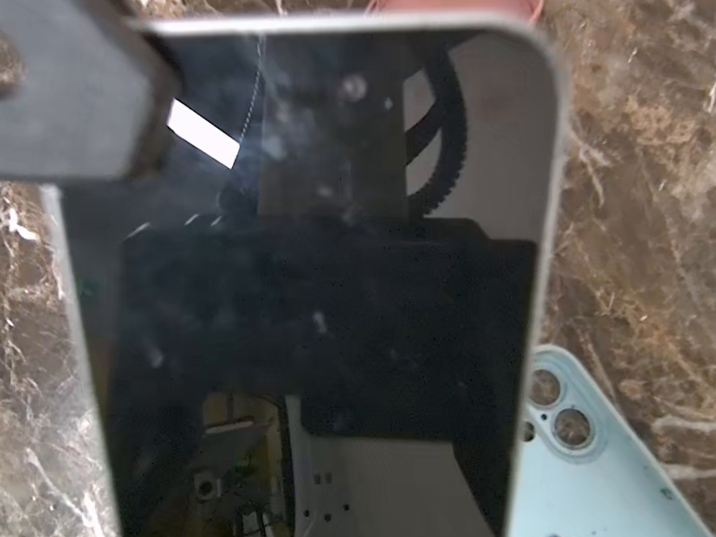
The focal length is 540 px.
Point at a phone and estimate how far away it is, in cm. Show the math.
Location: (309, 279)
Opposite edges: (92, 379), (523, 384)
Size in pixels = √((523 - 92)² + (384 - 379)²) = 431 px
Physical size ≈ 6.8 cm
Distance = focal length · physical size / size in pixels = 540 · 6.8 / 431 = 8.5 cm
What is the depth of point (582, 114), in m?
0.25
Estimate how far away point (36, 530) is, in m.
0.25
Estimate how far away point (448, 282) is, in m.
0.08
